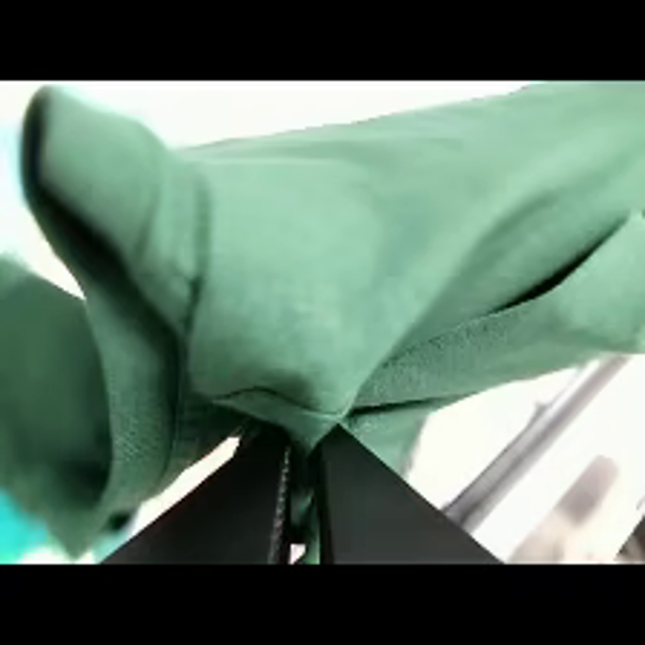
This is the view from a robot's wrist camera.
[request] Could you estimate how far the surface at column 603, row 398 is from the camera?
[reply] Depth: 74.4 centimeters.
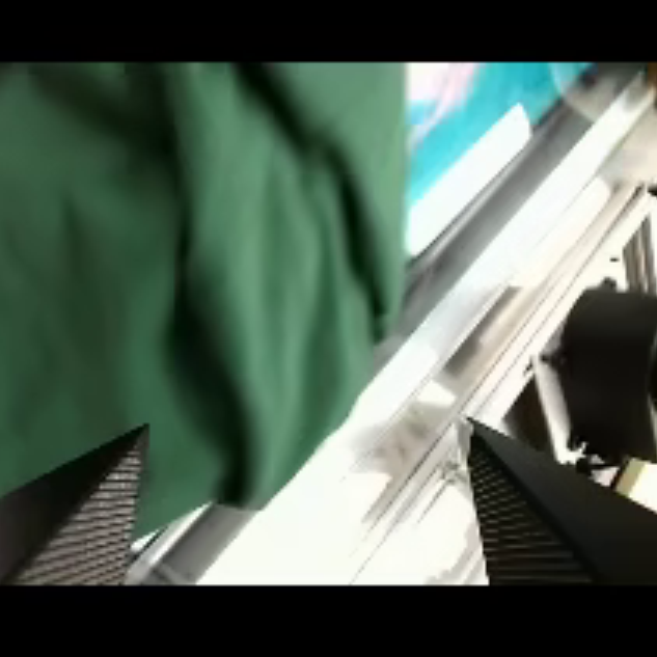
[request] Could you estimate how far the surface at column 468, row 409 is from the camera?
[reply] Depth: 53.9 centimeters.
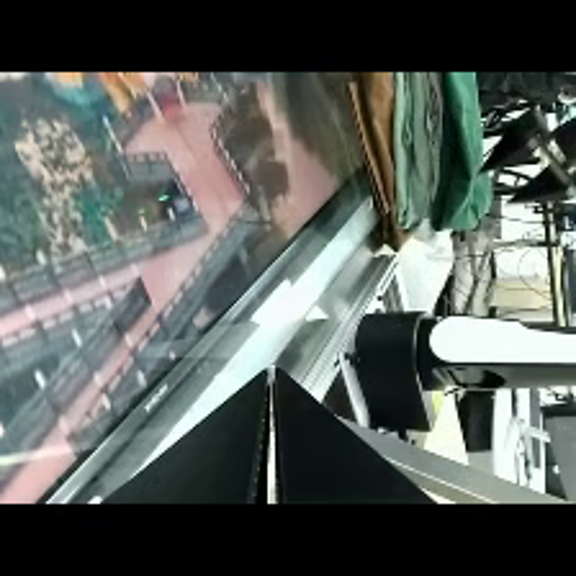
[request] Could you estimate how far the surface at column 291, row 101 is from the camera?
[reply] Depth: 64.3 centimeters.
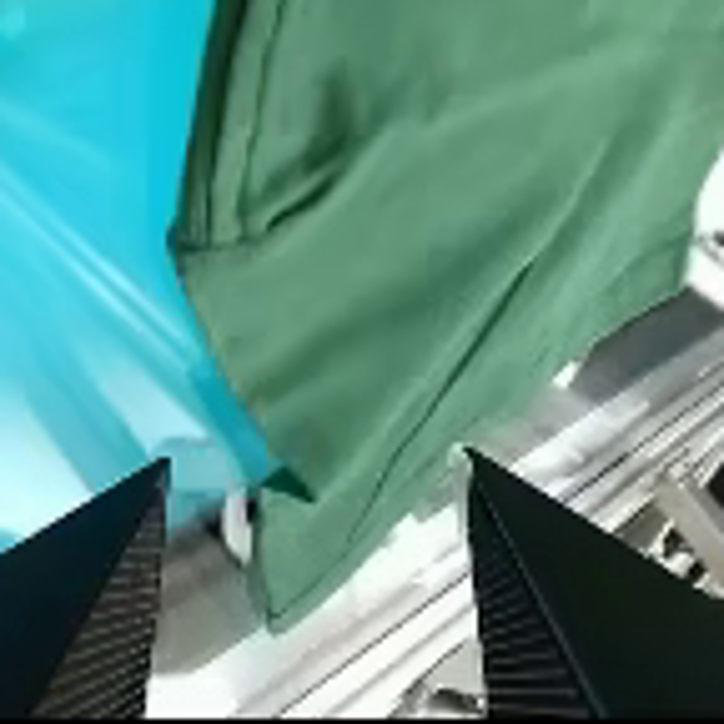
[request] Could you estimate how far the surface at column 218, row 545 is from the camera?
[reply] Depth: 30.0 centimeters.
